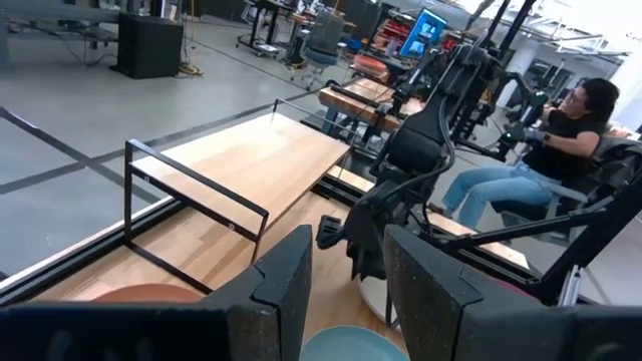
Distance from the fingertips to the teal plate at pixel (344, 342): 15.8 inches.
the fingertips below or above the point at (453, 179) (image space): Below.
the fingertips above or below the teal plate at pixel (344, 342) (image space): Above.
